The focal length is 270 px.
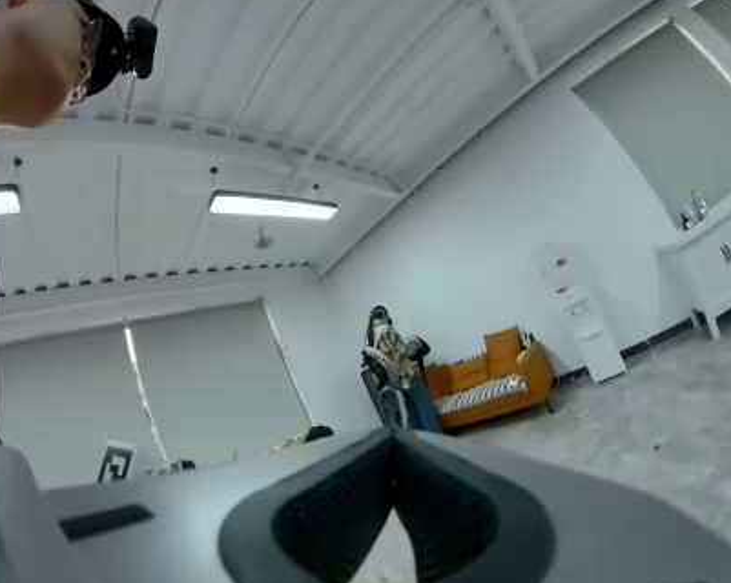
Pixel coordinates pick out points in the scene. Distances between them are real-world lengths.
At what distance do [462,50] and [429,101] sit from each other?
55.4 cm

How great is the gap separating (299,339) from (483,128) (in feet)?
11.869

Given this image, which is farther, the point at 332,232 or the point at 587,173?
the point at 332,232

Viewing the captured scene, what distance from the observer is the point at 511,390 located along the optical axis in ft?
6.717

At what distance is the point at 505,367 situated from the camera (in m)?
2.449

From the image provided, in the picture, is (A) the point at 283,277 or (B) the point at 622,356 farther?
(A) the point at 283,277

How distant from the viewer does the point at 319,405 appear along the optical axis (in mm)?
3607

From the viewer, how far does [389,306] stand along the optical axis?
3.719 meters

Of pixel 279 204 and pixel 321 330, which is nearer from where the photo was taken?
pixel 279 204

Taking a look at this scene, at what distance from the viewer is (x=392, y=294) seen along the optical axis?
3.664 meters

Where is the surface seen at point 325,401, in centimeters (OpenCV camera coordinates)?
(-57.8, 153.1, 367.3)

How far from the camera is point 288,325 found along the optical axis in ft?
12.888

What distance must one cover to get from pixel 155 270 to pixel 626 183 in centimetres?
486.9

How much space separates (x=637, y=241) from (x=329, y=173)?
290.2cm

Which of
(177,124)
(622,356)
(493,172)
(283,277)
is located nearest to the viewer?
(177,124)

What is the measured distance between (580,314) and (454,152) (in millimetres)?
2122

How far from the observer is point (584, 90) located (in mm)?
1885

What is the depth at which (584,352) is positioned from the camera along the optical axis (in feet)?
6.218

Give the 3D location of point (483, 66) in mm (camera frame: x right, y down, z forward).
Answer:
(1029, -2098, 1971)

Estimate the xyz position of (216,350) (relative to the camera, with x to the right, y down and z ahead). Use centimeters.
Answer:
(-186.0, 71.9, 320.0)

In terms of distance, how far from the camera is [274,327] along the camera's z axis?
12.420 feet

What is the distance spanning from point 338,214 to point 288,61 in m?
2.034

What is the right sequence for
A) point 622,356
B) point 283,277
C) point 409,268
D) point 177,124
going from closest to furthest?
point 177,124
point 622,356
point 409,268
point 283,277
